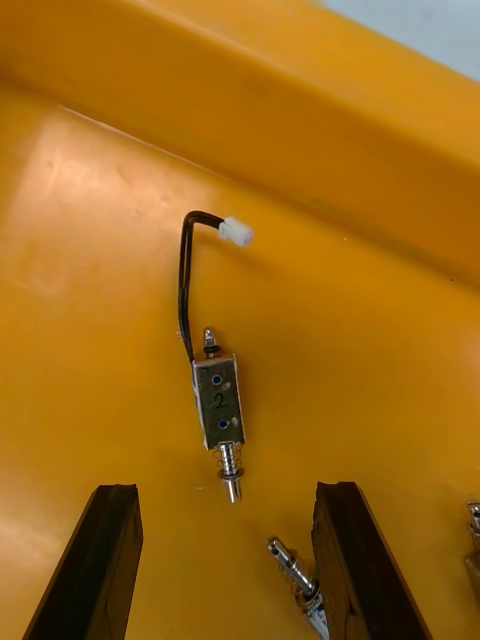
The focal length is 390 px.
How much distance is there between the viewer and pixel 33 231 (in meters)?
0.137

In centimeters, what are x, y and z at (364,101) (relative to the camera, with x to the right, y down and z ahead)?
(2.7, -4.3, 8.0)

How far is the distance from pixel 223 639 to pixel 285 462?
0.075 m

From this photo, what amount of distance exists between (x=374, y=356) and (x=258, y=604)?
0.349 ft

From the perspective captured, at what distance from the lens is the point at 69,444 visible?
0.143 meters

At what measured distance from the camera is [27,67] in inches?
4.68

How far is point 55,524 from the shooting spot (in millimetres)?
144

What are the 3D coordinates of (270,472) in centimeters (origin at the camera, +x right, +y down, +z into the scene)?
(1.5, 6.1, 14.8)

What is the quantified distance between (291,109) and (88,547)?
0.105m

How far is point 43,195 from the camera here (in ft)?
0.450

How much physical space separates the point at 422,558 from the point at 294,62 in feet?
0.584

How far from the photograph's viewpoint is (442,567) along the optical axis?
0.508ft

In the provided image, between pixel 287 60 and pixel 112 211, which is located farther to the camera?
pixel 112 211

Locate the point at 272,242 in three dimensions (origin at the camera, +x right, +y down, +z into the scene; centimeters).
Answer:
(1.5, -2.5, 14.4)

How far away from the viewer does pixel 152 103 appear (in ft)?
0.362

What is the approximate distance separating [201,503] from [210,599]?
39 millimetres

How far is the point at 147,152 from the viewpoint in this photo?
0.139 meters

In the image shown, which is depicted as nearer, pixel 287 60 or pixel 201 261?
pixel 287 60

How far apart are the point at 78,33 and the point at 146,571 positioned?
17.4 cm

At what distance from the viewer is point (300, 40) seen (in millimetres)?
78
